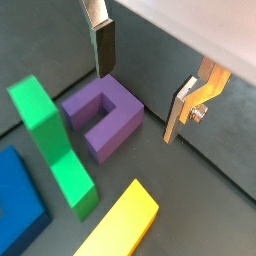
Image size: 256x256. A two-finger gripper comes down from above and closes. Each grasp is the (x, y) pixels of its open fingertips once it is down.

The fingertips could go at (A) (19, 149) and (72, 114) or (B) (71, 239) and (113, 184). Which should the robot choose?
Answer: A

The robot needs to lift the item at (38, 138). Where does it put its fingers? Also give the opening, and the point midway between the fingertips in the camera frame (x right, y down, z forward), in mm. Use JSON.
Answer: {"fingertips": [[29, 157], [72, 123]], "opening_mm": 53, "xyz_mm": [-83, 9, 178]}

